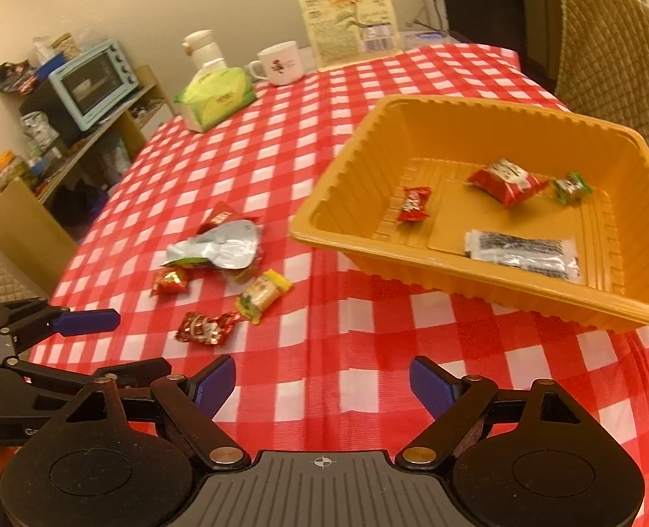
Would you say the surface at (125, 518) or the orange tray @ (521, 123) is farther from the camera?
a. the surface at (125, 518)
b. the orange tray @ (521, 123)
b. the orange tray @ (521, 123)
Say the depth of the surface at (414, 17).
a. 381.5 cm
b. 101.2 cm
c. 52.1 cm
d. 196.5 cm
b. 101.2 cm
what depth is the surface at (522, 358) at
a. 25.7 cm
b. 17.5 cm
b. 17.5 cm
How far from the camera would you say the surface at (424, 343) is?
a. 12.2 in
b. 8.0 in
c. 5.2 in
b. 8.0 in
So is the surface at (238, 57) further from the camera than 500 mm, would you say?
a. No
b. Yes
b. Yes
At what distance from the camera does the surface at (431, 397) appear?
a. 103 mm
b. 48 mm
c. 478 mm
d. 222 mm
a. 103 mm
